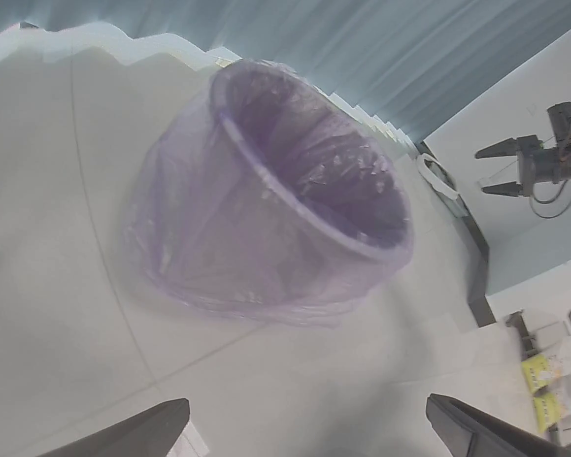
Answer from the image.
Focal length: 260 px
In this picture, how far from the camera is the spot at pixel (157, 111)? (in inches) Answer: 19.2 inches
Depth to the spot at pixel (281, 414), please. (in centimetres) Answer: 29.3 centimetres
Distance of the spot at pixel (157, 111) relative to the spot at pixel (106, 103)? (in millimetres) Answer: 104 millimetres
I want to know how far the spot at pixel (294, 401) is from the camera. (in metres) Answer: 0.314 metres
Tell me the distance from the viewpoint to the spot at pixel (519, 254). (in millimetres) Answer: 1136 millimetres
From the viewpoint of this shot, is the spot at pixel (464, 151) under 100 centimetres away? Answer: No
